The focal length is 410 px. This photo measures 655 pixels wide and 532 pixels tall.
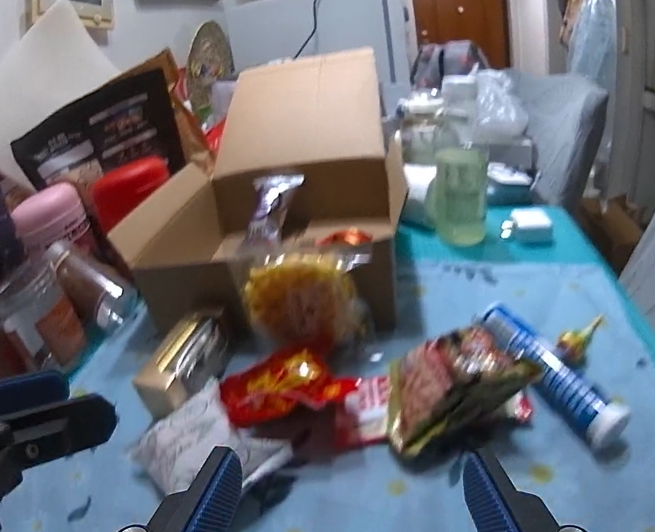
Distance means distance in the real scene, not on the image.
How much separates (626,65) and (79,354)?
2.212 m

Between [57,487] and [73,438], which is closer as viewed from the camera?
[73,438]

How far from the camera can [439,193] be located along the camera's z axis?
1.519 ft

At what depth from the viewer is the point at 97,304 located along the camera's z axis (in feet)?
1.287

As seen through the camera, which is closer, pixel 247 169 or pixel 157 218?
pixel 157 218

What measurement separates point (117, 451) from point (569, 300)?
0.423 metres

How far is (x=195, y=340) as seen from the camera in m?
0.312

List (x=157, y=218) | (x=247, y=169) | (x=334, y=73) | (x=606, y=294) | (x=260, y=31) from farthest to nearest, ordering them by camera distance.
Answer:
(x=260, y=31)
(x=334, y=73)
(x=247, y=169)
(x=157, y=218)
(x=606, y=294)

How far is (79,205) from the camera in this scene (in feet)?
1.553

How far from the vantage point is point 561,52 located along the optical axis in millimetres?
2476

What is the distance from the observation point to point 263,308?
30.2cm

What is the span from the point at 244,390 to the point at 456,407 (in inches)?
5.61

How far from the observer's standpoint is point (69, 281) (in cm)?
39.1

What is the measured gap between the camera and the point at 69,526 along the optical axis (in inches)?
8.13

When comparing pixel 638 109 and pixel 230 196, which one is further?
pixel 638 109

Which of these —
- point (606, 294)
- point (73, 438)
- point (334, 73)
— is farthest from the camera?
point (334, 73)

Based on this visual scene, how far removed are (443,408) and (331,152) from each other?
0.385 m

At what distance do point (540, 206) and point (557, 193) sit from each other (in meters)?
0.122

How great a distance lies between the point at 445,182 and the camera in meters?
0.448

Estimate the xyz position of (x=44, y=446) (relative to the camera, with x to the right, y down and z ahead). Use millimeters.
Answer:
(-89, 50, 96)

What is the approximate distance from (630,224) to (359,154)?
1108mm

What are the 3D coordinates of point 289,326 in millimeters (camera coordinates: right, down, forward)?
(-29, 46, 309)

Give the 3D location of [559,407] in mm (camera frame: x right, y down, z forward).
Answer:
(161, 92, 238)
